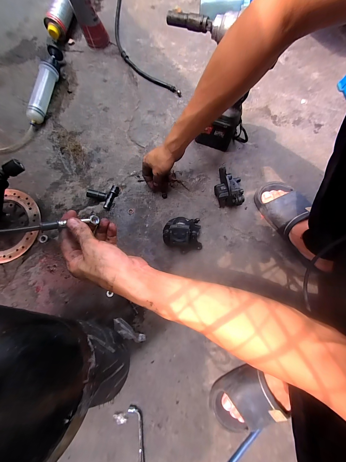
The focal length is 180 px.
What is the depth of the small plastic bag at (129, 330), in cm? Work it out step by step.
Opposite edges: (113, 319), (144, 341)
Real span ≈ 9.6 cm
Span in pixels = sqrt((144 - 113)^2 + (341 - 319)^2) = 38 px
Depth = focal length * real span / span in pixels = 180 * 9.6 / 38 = 45.5 cm
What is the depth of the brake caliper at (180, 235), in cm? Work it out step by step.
Opposite edges: (162, 234), (199, 234)
Real span ≈ 9.8 cm
Span in pixels = 199 - 162 = 37 px
Depth = focal length * real span / span in pixels = 180 * 9.8 / 37 = 47.7 cm
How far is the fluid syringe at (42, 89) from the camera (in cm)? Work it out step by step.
Opposite edges: (56, 46), (33, 125)
Real span ≈ 26.7 cm
Span in pixels = sqrt((56 - 33)^2 + (125 - 46)^2) = 82 px
Depth = focal length * real span / span in pixels = 180 * 26.7 / 82 = 58.6 cm
